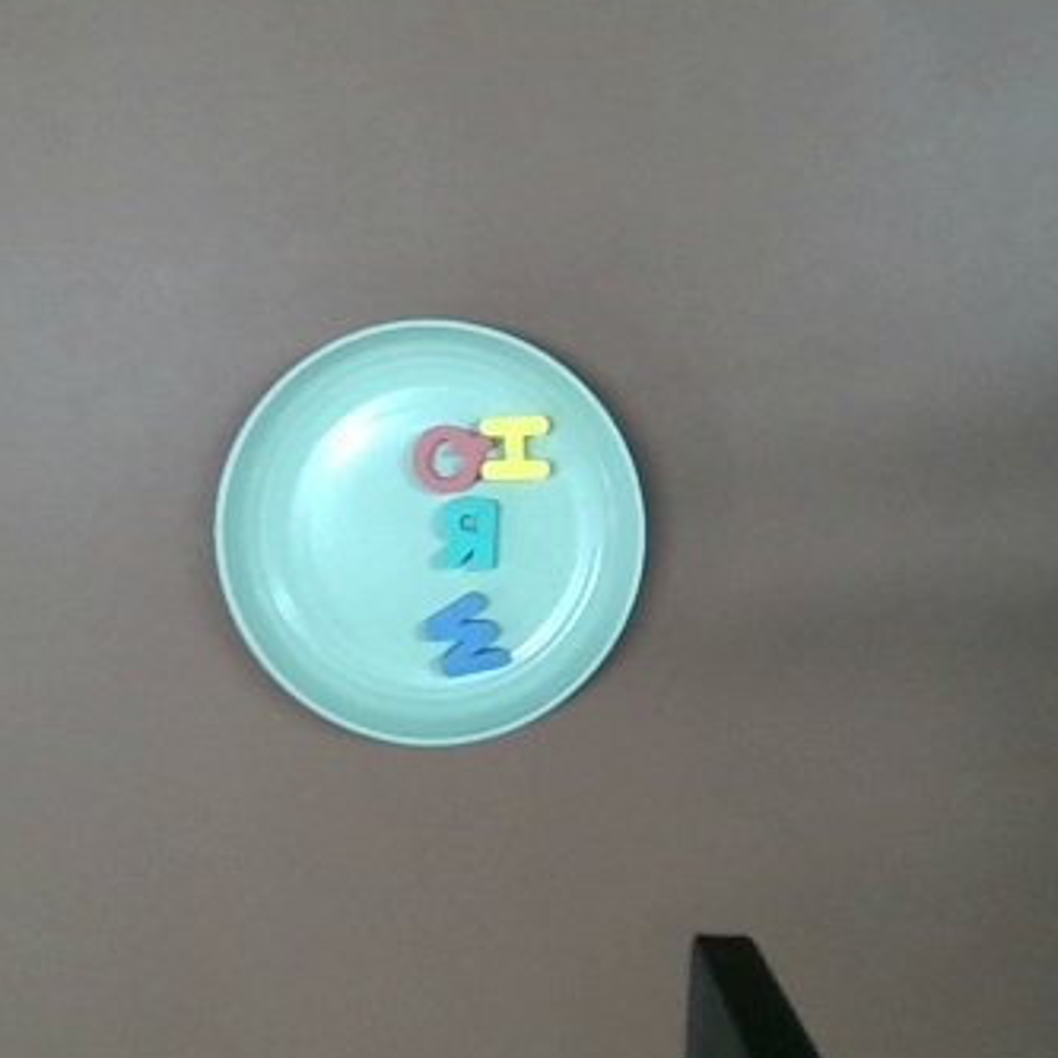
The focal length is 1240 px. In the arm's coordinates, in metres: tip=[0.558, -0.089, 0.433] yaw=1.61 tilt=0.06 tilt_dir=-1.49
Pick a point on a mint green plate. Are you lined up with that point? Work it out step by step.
Mint green plate: at (328, 525)
Going straight down, the gripper lands at: (442, 580)
Gap right in the picture ~ -0.055 m
Gap up in the picture ~ 0.026 m
Picture right, in the arm's axes = (cos(yaw), sin(yaw)) = (cos(1.61), sin(1.61)) = (-0.039, 0.999)
Picture up, in the arm's axes = (-sin(yaw), cos(yaw)) = (-0.999, -0.039)
Move = gap right * picture right + gap up * picture up = -0.055 * (-0.039, 0.999) + 0.026 * (-0.999, -0.039) = (-0.024, -0.056) m
Goal = tip + move = (0.558, -0.089) + (-0.024, -0.056) = (0.534, -0.145) m
Distance to move = sqrt((-0.024)**2 + (-0.056)**2) = 0.061 m
Lined up (within 0.02 m)? 0.061 >= 0.02, so no
